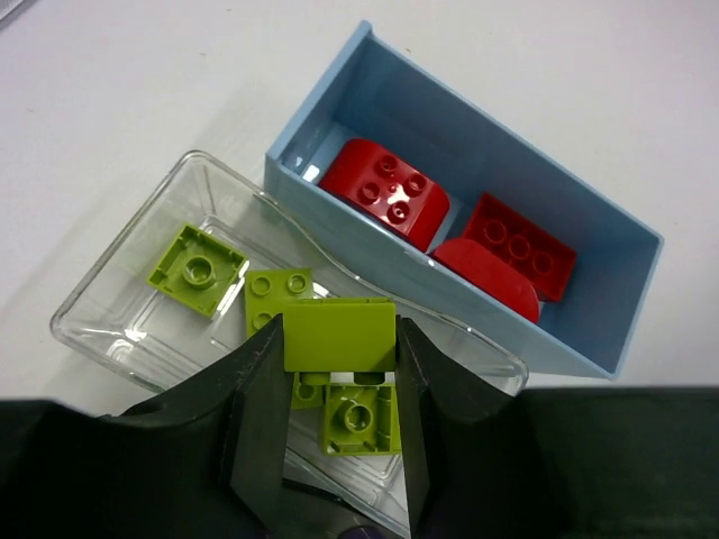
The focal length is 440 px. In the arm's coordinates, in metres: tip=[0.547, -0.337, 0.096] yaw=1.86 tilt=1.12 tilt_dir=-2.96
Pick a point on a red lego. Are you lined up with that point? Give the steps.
Red lego: pixel (371, 179)
Spot straight below the gripper: (343, 324)
Offset right in the image ≈ 0.018 m
Offset up in the image ≈ 0.071 m
Image right, in the arm's axes = (cos(yaw), sin(yaw)) = (cos(1.86), sin(1.86)) = (-0.285, 0.958)
Image up, in the arm's axes = (-sin(yaw), cos(yaw)) = (-0.958, -0.285)
Move = offset right * image right + offset up * image up = 0.018 * (-0.285, 0.958) + 0.071 * (-0.958, -0.285) = (-0.073, -0.003) m
Goal = tip + move = (0.547, -0.337) + (-0.073, -0.003) = (0.474, -0.340) m
Length of the move = sqrt((-0.073)^2 + (-0.003)^2) = 0.073 m
Lined up (within 0.02 m)? 0.073 >= 0.02, so no
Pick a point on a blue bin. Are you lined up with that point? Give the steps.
Blue bin: pixel (373, 94)
Spot straight below the gripper: (343, 324)
Offset right in the image ≈ 0.019 m
Offset up in the image ≈ 0.113 m
Image right, in the arm's axes = (cos(yaw), sin(yaw)) = (cos(1.86), sin(1.86)) = (-0.285, 0.958)
Image up, in the arm's axes = (-sin(yaw), cos(yaw)) = (-0.958, -0.285)
Move = offset right * image right + offset up * image up = 0.019 * (-0.285, 0.958) + 0.113 * (-0.958, -0.285) = (-0.114, -0.014) m
Goal = tip + move = (0.547, -0.337) + (-0.114, -0.014) = (0.433, -0.351) m
Length of the move = sqrt((-0.114)^2 + (-0.014)^2) = 0.115 m
Lined up (within 0.02 m)? 0.115 >= 0.02, so no
